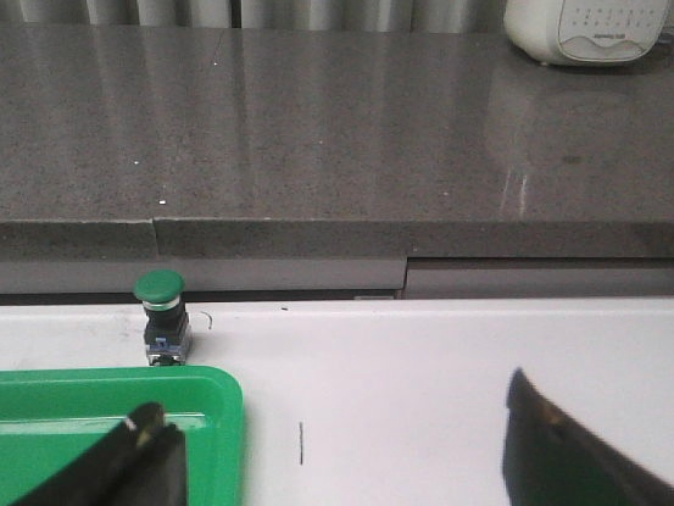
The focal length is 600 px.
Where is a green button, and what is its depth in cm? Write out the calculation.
Position in the image: (159, 285)
Opposite edges: (134, 286), (183, 286)
Span in pixels = 183 − 134 = 49 px
Real span ≈ 3.7 cm
Distance = focal length × real span / span in pixels = 600 × 3.7 / 49 = 45.3 cm
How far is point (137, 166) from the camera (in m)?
0.596
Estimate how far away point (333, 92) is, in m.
0.793
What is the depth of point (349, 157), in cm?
62.9
